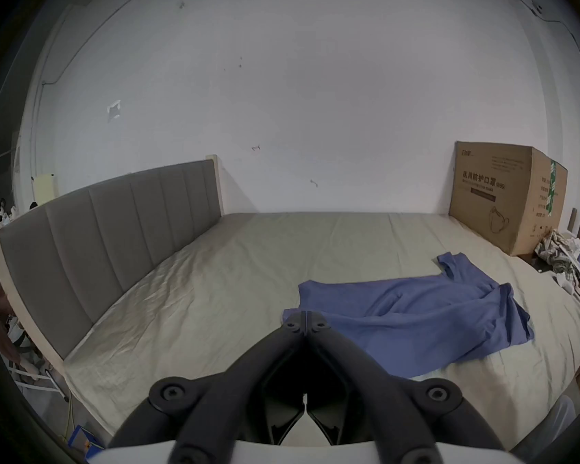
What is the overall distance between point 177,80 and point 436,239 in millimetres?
1798

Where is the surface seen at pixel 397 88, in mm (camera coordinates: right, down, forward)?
(586, -813, 777)

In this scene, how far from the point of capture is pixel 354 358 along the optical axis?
0.209 ft

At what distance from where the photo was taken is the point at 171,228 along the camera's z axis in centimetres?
71.4

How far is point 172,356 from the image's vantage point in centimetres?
29.3

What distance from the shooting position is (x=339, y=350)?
6.9cm

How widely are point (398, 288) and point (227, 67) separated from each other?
140.1cm

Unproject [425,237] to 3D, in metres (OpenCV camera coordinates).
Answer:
(0.591, 0.025, 0.712)

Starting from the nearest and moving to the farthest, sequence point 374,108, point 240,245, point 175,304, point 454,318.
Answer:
point 454,318, point 175,304, point 240,245, point 374,108

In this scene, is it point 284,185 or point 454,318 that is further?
point 284,185

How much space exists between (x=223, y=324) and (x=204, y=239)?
540mm

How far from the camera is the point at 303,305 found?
0.433m

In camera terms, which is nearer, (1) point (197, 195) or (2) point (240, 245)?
(2) point (240, 245)

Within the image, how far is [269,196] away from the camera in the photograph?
3.772 feet

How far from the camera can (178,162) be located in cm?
115.1

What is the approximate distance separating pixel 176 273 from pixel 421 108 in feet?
4.723

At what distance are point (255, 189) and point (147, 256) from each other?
28.77 inches

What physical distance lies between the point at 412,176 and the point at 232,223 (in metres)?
1.069

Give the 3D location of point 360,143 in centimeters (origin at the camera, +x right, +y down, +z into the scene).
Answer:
(38.5, -48.9, 95.5)

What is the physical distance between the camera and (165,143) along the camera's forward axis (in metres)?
1.108

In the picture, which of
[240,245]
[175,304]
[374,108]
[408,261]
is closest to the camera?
[175,304]

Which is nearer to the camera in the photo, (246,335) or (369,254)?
(246,335)

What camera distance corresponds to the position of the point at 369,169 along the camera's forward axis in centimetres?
100.0
